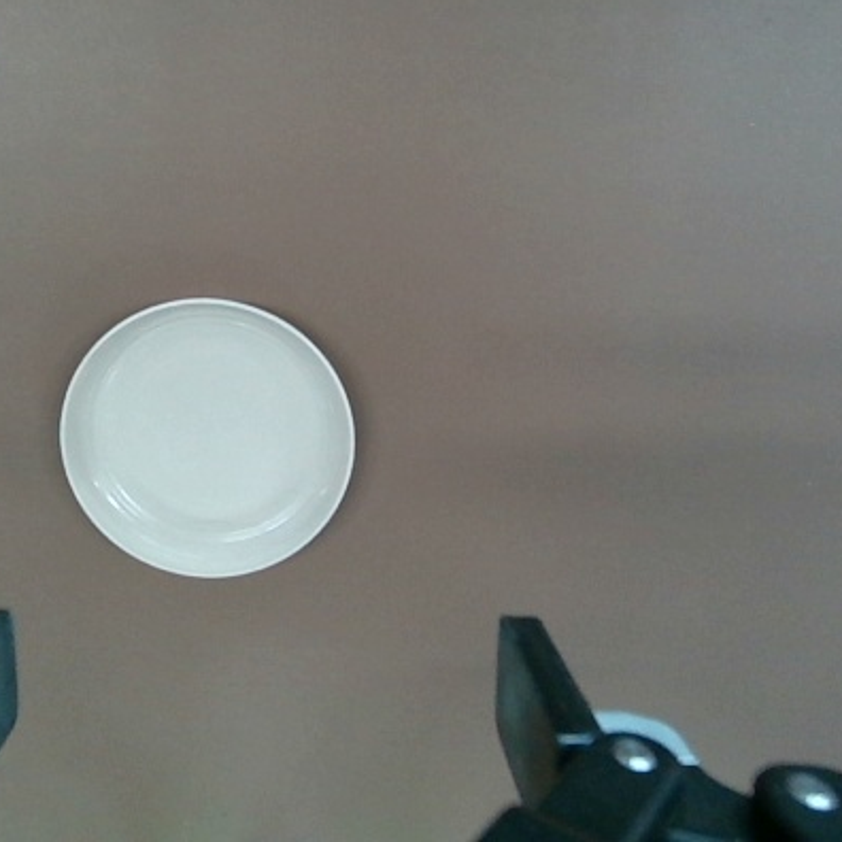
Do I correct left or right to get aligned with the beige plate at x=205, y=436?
left

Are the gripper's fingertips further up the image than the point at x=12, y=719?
yes

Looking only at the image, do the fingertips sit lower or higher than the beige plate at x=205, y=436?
lower

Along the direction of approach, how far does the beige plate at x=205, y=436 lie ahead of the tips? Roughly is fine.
approximately 16 inches

